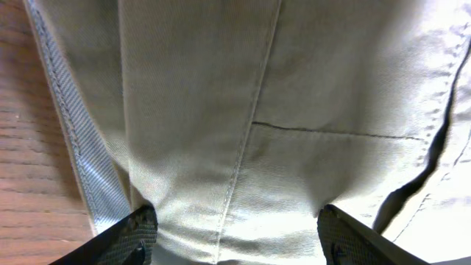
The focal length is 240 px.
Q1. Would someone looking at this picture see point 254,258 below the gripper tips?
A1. yes

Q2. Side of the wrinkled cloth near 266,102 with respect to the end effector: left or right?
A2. right

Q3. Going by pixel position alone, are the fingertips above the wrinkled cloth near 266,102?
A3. no

